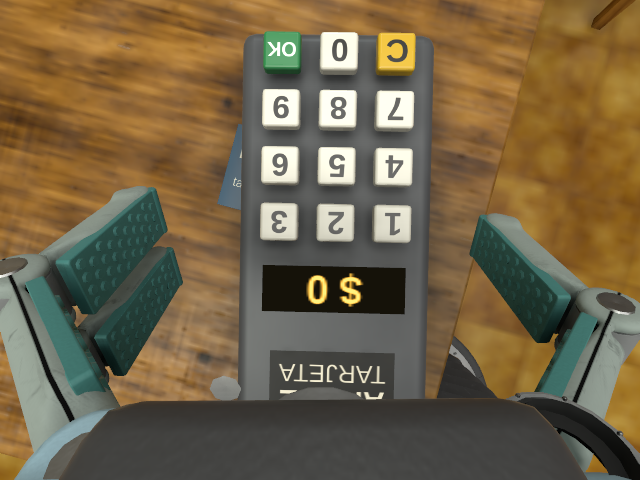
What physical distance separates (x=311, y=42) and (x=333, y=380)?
0.189 m

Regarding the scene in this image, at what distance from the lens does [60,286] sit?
0.280 feet

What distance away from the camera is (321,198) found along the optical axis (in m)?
0.185

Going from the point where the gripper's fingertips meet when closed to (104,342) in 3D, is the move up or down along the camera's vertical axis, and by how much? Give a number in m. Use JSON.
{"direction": "down", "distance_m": 0.031}

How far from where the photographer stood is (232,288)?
218 mm

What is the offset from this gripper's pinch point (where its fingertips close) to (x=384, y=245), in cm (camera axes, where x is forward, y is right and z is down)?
(5.3, 3.5, 0.5)

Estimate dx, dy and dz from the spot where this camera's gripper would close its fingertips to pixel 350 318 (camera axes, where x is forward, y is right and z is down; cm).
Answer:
(5.3, 1.6, 4.6)

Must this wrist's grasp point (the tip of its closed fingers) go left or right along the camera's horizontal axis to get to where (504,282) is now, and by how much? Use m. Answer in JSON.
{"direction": "right", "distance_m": 0.061}

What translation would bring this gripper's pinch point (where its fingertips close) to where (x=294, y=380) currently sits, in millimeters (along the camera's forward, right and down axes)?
(54, -15, 81)

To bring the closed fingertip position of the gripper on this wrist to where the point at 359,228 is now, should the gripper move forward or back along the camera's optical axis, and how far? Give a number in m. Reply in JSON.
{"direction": "forward", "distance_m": 0.053}

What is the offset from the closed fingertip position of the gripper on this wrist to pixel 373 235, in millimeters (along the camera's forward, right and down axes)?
(43, 28, -1)

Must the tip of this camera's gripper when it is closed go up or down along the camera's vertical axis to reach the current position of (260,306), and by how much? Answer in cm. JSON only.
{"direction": "down", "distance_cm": 3.9}

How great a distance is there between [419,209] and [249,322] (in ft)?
0.375

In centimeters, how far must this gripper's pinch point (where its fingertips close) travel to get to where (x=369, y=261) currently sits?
6.1

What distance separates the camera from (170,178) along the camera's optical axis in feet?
0.714

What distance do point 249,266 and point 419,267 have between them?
3.75 inches

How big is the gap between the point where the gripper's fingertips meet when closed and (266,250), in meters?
0.062

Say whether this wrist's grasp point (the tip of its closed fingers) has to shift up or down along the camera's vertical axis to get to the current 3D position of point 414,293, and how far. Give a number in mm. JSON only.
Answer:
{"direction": "down", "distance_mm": 32}

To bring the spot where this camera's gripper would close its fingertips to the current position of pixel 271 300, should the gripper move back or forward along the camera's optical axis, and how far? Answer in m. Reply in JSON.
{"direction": "forward", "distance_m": 0.053}

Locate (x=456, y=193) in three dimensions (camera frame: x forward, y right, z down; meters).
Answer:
(0.215, 0.088, -0.030)
